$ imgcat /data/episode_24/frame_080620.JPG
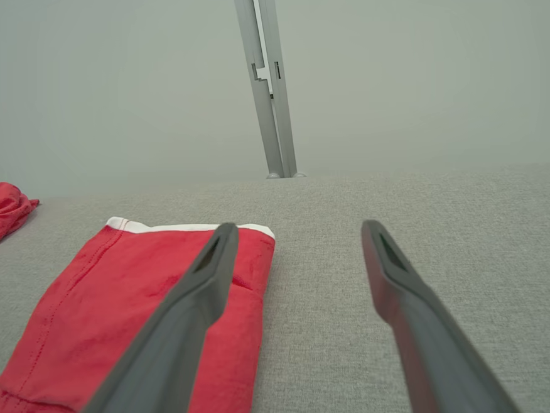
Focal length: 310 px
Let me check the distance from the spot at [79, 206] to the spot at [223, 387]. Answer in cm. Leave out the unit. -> 44
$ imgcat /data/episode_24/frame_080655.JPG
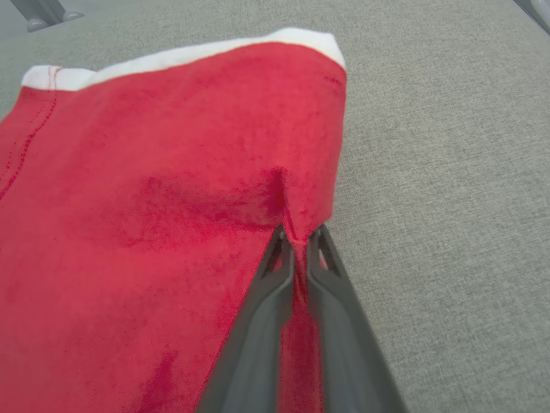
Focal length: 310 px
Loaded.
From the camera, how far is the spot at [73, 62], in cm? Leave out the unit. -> 23
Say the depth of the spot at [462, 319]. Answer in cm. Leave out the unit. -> 13
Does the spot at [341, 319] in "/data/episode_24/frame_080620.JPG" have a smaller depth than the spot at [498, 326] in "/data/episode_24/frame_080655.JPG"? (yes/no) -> No
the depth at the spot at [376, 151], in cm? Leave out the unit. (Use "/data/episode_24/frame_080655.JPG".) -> 18
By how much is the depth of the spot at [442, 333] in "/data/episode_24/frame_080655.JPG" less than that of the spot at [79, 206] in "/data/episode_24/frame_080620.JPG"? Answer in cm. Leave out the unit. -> 36
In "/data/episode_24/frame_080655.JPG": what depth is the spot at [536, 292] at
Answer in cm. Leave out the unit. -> 14
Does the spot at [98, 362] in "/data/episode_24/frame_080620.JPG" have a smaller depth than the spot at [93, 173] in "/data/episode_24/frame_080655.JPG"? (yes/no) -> No
